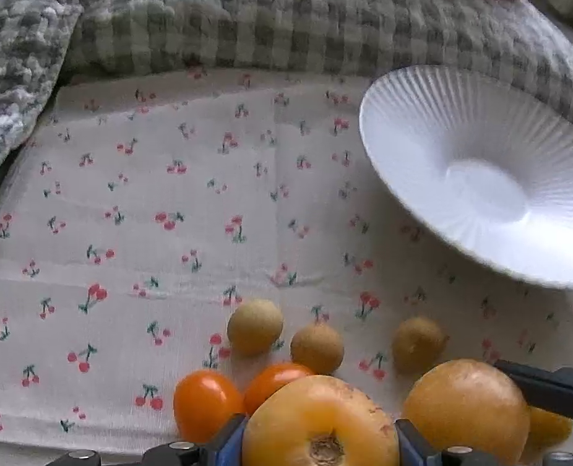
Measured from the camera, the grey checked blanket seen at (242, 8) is 359 millimeters away.
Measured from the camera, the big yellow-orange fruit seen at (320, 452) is 118 millimeters away.
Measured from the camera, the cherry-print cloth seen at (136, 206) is 283 millimeters away.
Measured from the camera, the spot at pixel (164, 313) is 238 millimeters away.
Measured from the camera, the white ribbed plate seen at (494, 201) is 314 millimeters away.
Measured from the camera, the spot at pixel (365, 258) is 274 millimeters away.
